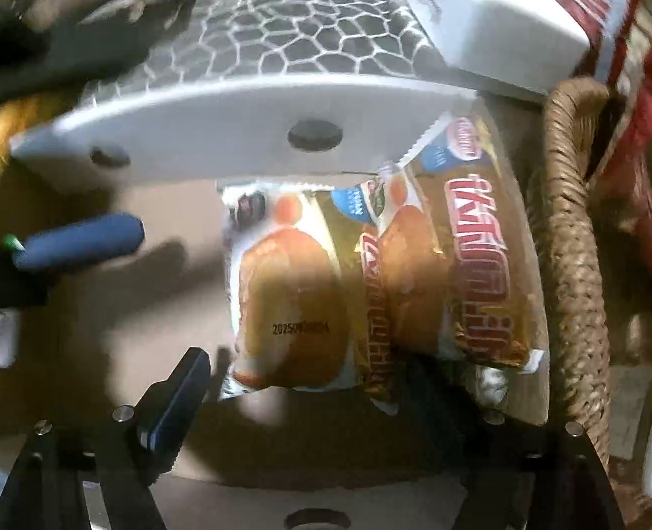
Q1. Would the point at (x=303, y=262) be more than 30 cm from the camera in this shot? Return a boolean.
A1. False

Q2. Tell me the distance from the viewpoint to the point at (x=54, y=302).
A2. Somewhere near 13.9 cm.

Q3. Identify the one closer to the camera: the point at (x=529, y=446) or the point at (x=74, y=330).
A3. Should be the point at (x=529, y=446).

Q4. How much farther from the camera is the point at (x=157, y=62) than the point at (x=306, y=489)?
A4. About 8.4 cm.

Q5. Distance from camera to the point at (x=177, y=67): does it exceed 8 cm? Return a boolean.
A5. True

